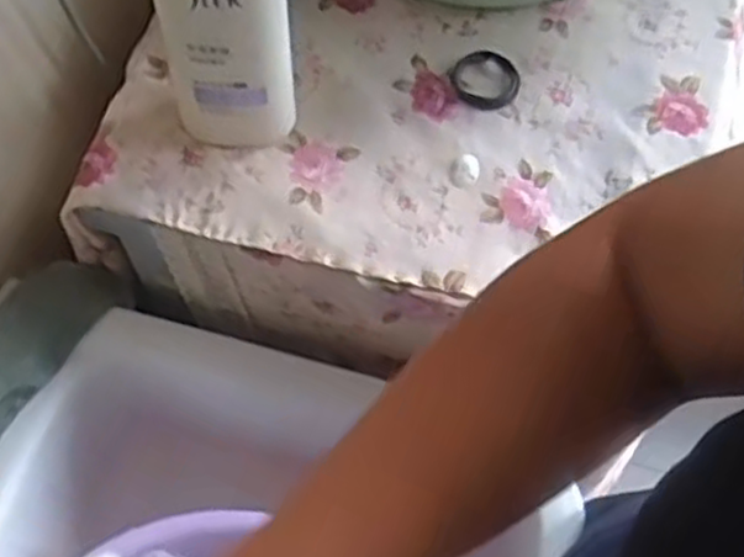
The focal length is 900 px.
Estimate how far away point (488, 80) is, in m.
0.736
